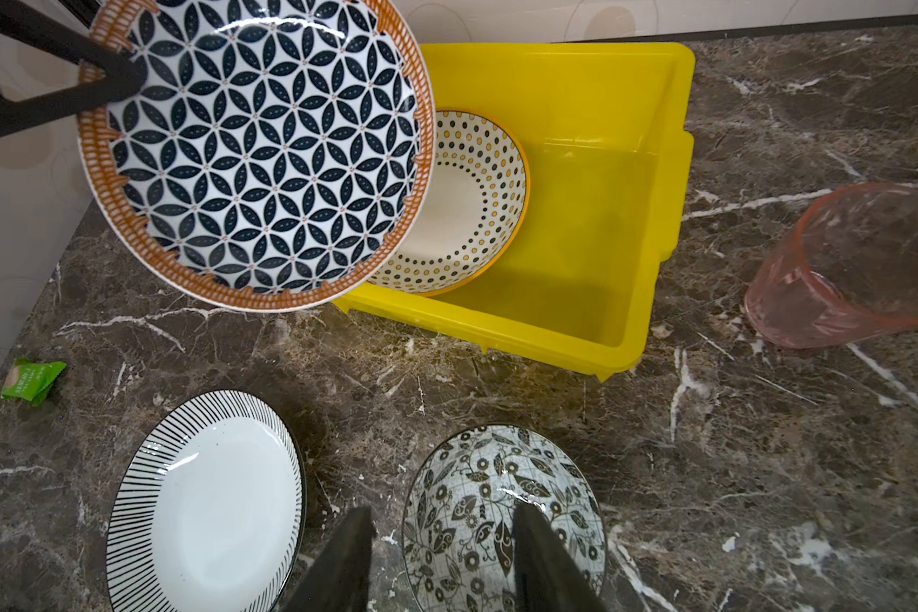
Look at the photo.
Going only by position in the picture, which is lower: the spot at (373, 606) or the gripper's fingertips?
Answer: the spot at (373, 606)
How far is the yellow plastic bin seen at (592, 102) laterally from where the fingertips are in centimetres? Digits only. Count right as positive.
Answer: 13.8
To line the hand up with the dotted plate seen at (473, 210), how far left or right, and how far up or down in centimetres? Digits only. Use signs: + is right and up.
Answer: (3.5, 1.2)
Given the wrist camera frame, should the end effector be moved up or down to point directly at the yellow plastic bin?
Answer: up
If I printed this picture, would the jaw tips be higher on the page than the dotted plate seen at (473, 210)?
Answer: no
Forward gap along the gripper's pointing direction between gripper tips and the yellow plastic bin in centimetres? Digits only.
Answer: 30.9
